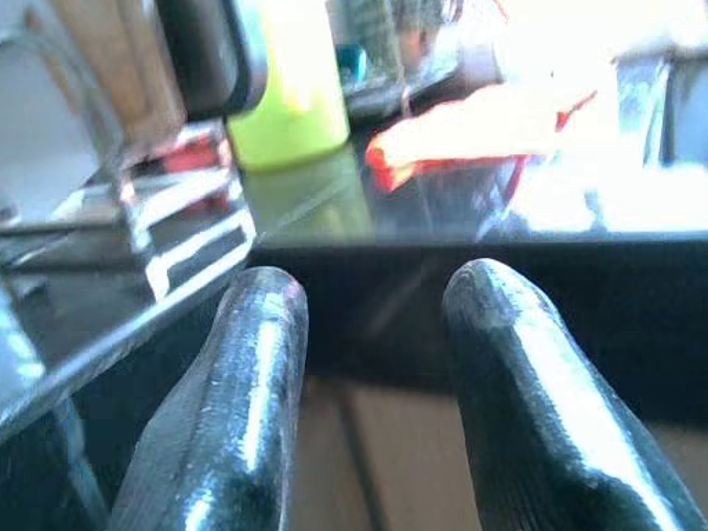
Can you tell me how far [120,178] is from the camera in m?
0.356

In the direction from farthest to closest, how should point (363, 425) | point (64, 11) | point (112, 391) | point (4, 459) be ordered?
1. point (363, 425)
2. point (64, 11)
3. point (112, 391)
4. point (4, 459)

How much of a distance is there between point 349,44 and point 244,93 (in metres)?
0.422

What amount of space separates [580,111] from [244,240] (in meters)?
0.326

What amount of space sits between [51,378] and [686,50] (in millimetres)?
672

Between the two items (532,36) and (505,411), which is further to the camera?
(532,36)

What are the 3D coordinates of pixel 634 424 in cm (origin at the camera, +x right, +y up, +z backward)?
(3.1, -1.7, -6.1)

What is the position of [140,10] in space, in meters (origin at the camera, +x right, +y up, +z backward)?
(-0.122, 0.145, -0.308)

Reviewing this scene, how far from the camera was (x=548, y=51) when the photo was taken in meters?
0.666

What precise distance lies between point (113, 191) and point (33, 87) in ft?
0.275

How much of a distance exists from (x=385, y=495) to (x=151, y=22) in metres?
0.369

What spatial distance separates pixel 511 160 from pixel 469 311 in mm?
322

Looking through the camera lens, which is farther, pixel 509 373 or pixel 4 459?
pixel 4 459

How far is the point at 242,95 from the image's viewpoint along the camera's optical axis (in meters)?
0.354

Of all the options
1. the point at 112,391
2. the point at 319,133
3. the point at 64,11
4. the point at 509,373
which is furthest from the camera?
the point at 319,133

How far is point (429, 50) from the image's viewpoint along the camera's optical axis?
0.658 m

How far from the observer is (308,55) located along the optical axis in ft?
1.726

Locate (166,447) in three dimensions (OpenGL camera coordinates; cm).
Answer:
(-2.0, -2.0, -5.9)

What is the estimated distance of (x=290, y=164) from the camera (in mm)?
549

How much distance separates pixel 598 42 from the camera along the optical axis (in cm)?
65.3

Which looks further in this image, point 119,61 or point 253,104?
point 253,104

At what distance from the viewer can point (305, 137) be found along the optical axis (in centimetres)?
54.2

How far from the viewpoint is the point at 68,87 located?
341 millimetres
